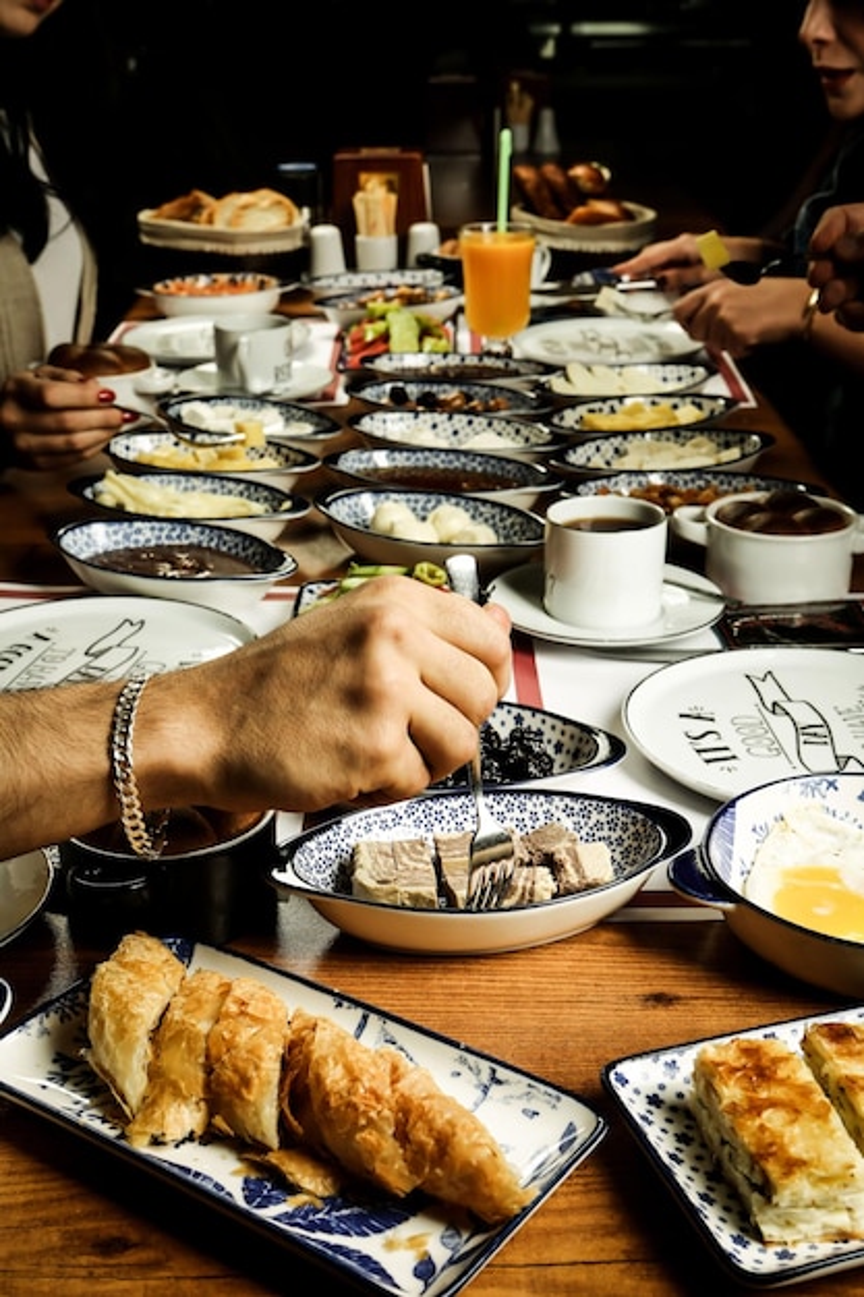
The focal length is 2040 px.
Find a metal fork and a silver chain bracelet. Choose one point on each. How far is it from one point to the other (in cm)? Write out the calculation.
Metal fork: at (487, 831), depth ≈ 91.4 cm
Silver chain bracelet: at (127, 782), depth ≈ 84.2 cm
Offset across the image ≈ 15.3 cm
Depth offset = 91.4 - 84.2 = 7.2 cm
Distance = √(offset across the image² + depth offset²) = √(15.3² + 7.2²) = 16.9 cm
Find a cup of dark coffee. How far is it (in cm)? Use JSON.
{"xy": [173, 881], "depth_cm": 87.1}
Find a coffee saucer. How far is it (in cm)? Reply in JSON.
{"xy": [668, 626], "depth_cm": 121.1}
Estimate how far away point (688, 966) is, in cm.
89.5
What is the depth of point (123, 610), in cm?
123.6
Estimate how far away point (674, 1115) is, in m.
0.783
